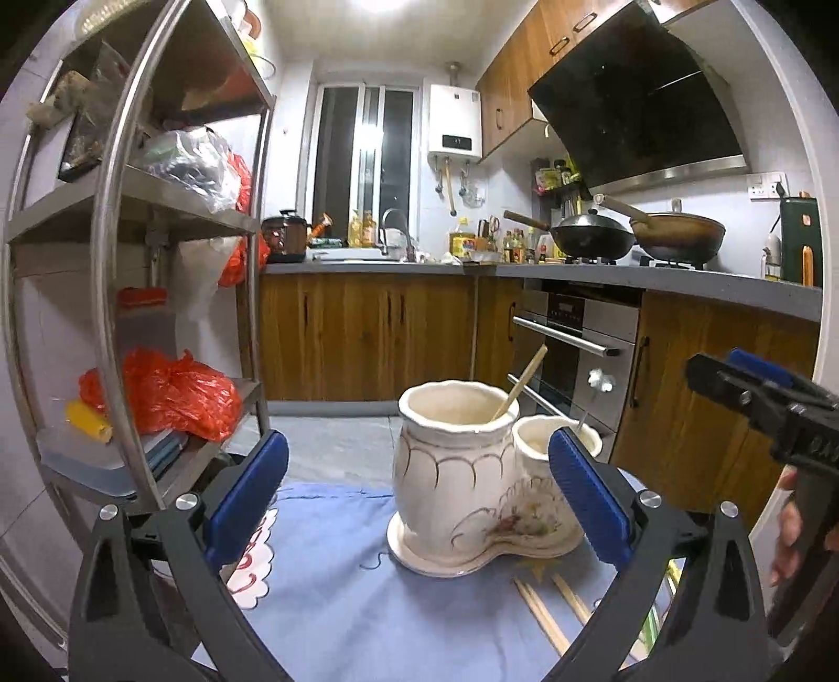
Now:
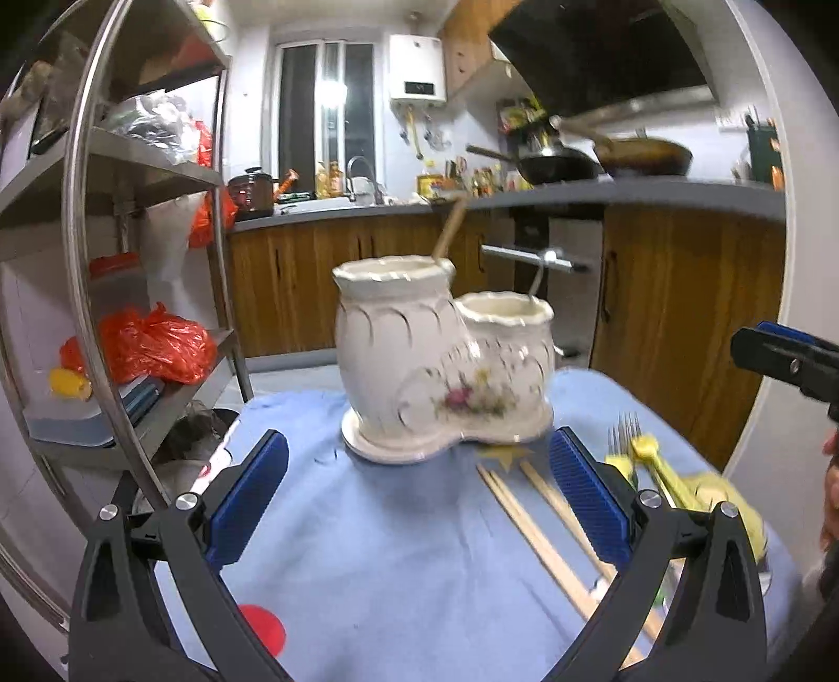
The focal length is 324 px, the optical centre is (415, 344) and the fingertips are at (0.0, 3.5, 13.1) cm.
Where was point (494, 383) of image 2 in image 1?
[541, 514]
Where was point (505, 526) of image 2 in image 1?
[536, 635]
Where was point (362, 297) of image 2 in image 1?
[431, 443]
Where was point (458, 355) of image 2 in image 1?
[513, 492]
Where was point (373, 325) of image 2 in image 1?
[440, 470]
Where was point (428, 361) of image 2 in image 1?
[488, 502]
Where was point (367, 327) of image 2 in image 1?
[434, 471]
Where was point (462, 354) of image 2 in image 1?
[517, 490]
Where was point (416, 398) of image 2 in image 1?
[471, 530]
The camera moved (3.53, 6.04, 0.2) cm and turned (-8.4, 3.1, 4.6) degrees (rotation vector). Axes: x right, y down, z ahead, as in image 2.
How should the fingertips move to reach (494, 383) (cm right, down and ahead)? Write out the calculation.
Same point in image 1: (541, 514)
Lens distortion: too large to triangulate
Estimated depth ≈ 22.5 cm
Right of the camera = (x − centre x) × depth / focal length = (494 − 415) × 22.5 / 324 = 5.5 cm
Down from the camera = (y − centre y) × depth / focal length = (383 − 344) × 22.5 / 324 = 2.7 cm
From the fingertips = (right, down, depth) − fingertips = (5.5, 2.7, 22.5) − (0.0, 3.5, 13.1) = (5.5, -0.8, 9.4) cm
Would closing now pinch that exact spot? no
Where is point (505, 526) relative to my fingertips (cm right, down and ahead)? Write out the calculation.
Same point in image 1: (536, 635)
Lens distortion: too large to triangulate
Estimated depth ≈ 18.2 cm
Right of the camera ≈ 5.9 cm
Down from the camera ≈ 11.9 cm
From the fingertips = (right, down, depth) − fingertips = (5.9, 11.9, 18.2) − (0.0, 3.5, 13.1) = (5.9, 8.4, 5.1) cm
Would closing now pinch that exact spot? no
